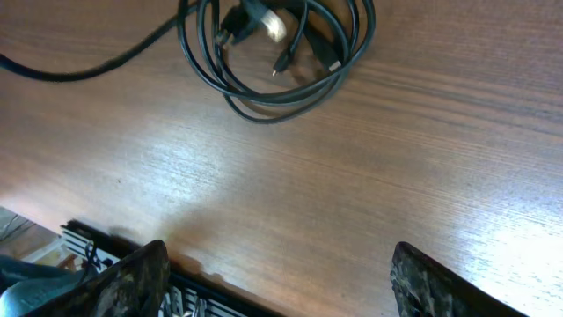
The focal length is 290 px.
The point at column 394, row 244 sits 29.3 centimeters from the camera.
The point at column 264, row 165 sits 32.5 centimeters from the camera.
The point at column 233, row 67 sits 29.6 centimeters from the camera.
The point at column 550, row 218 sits 22.9 centimeters from the camera.
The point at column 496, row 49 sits 20.5 centimeters from the camera.
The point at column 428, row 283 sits 7.2 centimeters from the camera.
